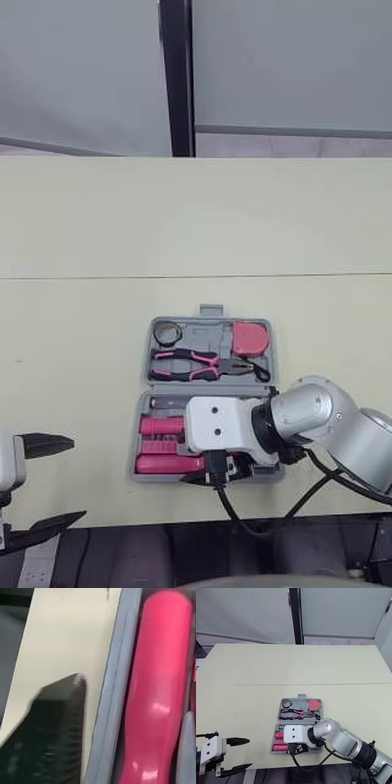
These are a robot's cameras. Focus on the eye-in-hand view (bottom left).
Where along the depth axis is the pink handle at [151, 704], counting from the camera, in cm? Digits only.
Answer:
13.8
I'm trying to tell which is farther from the camera, point [34, 636] or point [111, 728].
Answer:
point [34, 636]
Which of point [191, 605] and point [127, 761] is at the front, depth-wise?
Answer:
point [127, 761]
Guess how far point [127, 590] is from the lens. [cm] Digits only.
Answer:
15.7
Tell me the distance from the viewpoint to point [135, 601]. [cm] Digits only.
Answer:
15.6
how far away is the pink handle at [151, 704] from point [60, 639]
[cm] Digits only.
Answer:
5.7
If I'm looking through this camera, how far away is point [60, 639], in cm? Digits only.
Answer:
17.2
